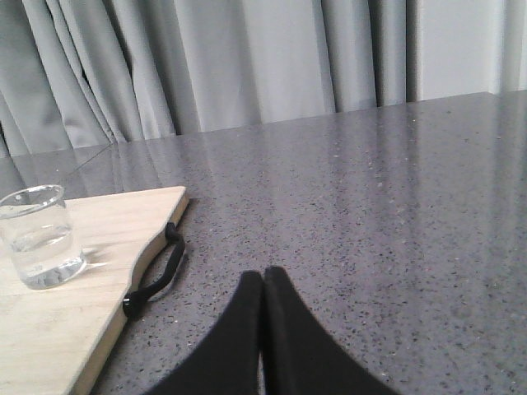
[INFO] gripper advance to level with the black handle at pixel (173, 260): 17 cm
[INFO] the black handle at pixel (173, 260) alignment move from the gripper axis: Left: 7 cm, then down: 9 cm
